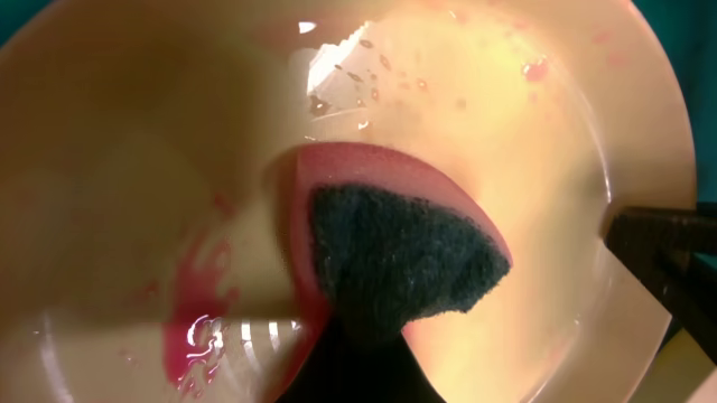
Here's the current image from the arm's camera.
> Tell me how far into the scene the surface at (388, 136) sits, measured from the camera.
9.0 centimetres
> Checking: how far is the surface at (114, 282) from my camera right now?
7.9 centimetres
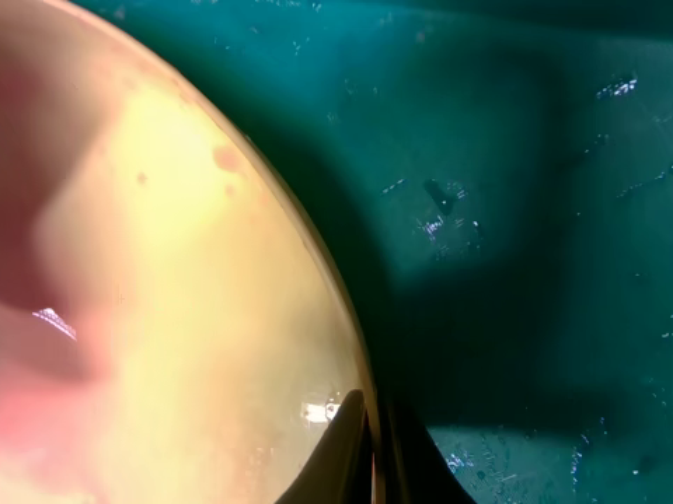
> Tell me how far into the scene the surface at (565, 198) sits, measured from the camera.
7.8 centimetres
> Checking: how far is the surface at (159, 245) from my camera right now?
10.9 centimetres
